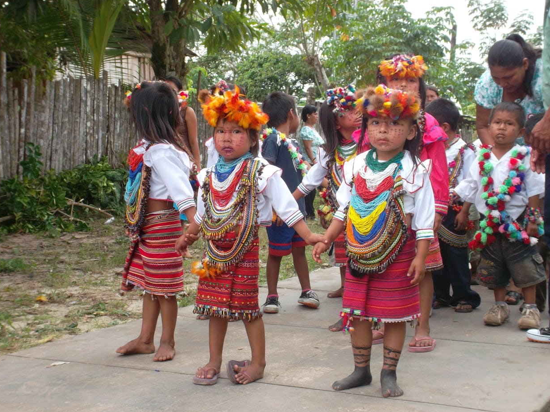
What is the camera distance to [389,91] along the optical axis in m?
3.35

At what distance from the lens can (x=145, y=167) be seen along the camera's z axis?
4170 mm

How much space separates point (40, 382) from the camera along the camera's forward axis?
3648mm

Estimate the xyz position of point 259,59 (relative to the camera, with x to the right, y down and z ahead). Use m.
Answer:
(-0.68, -6.65, 28.41)

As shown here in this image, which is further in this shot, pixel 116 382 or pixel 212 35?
pixel 212 35

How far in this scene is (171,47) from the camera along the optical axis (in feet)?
33.8

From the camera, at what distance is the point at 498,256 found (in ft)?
16.1

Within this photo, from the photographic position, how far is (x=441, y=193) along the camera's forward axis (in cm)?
413

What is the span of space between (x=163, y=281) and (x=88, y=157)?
604 centimetres

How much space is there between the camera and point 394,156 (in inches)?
138

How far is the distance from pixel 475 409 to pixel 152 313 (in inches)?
84.6

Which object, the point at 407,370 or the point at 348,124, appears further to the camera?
the point at 348,124

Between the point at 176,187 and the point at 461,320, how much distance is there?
100 inches

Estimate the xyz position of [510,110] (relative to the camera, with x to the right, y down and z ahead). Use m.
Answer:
(1.84, -0.75, 4.88)

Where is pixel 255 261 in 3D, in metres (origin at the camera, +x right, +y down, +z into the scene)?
(-0.11, 0.32, 3.67)

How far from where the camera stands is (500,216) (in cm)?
478

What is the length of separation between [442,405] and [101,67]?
835cm

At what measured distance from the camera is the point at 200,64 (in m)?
31.4

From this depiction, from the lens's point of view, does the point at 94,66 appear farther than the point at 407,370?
Yes

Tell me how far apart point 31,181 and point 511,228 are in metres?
6.41

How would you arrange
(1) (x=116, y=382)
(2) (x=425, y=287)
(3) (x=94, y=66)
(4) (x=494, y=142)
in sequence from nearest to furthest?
(1) (x=116, y=382) → (2) (x=425, y=287) → (4) (x=494, y=142) → (3) (x=94, y=66)

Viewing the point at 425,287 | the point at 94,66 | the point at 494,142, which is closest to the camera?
the point at 425,287

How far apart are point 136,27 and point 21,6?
338 centimetres
